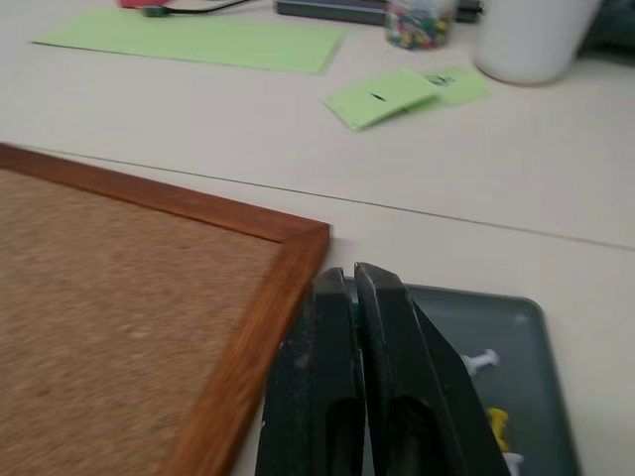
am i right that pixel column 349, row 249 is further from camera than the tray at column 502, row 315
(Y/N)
Y

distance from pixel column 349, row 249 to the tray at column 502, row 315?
I'd say 7.7 cm.

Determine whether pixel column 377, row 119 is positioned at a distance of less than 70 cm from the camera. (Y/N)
Y

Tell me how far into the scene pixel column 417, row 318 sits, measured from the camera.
Somewhere near 7.2 cm.

